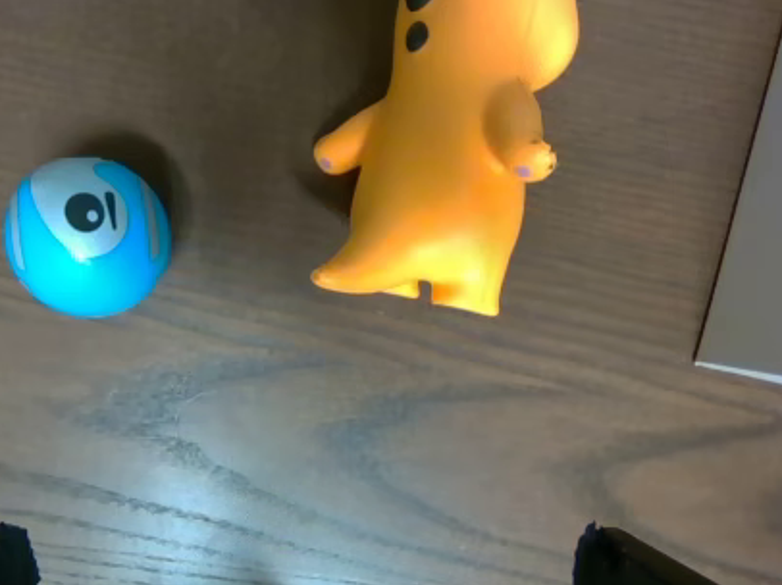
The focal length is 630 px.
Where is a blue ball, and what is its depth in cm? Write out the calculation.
Location: (87, 226)
Edge pixels: (4, 237), (170, 237)
Span in the image = 170 - 4 = 166 px
Physical span ~ 5.6 cm
Depth = focal length * physical span / span in the image = 630 * 5.6 / 166 = 21.3 cm
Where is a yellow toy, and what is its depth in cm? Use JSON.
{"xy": [445, 147], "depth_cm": 20.9}
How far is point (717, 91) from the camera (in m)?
0.274
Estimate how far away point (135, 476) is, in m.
0.274
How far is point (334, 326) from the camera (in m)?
0.273
